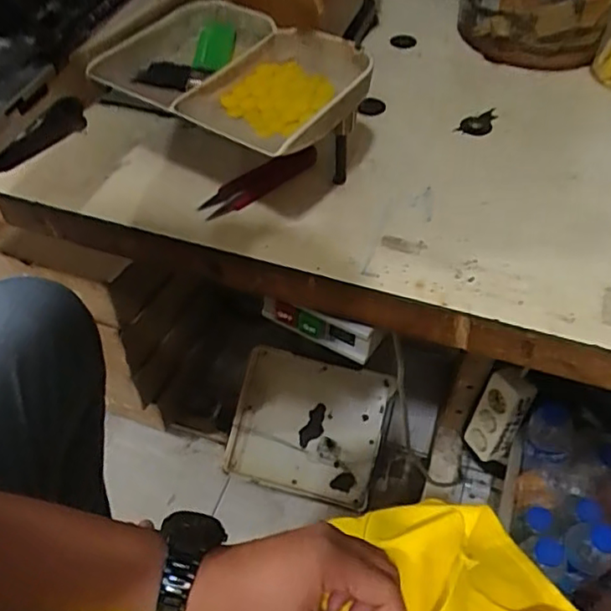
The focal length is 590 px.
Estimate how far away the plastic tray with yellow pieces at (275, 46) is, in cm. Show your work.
Edges: (171, 107), (372, 60)
Real size ≈ 12.8 cm
Apparent size = √((372 − 171)² + (107 − 60)²) = 206 px
Distance = focal length × real size / apparent size = 590 × 12.8 / 206 = 36.7 cm
